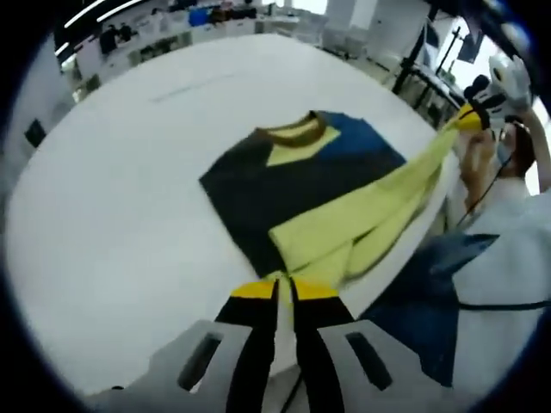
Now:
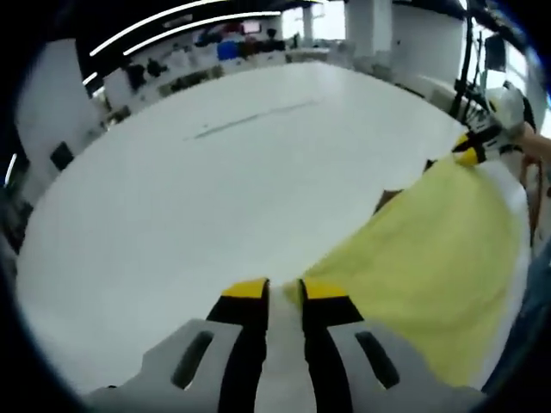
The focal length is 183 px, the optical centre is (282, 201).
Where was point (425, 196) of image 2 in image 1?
[294, 130]
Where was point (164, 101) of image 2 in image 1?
[135, 69]
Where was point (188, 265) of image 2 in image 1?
[141, 168]
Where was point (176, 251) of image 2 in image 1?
[136, 163]
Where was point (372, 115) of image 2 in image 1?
[287, 80]
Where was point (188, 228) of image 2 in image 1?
[144, 150]
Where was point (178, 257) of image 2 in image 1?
[137, 165]
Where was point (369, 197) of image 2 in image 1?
[247, 129]
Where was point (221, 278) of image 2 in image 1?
[156, 170]
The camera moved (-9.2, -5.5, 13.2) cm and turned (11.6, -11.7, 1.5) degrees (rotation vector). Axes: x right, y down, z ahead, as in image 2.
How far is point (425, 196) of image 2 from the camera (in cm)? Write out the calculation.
In image 1: (294, 130)
Lens distortion: too large to triangulate
Depth ≈ 16.8 cm
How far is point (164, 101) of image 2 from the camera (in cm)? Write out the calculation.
In image 1: (135, 69)
Lens distortion: too large to triangulate
Depth ≈ 57.2 cm
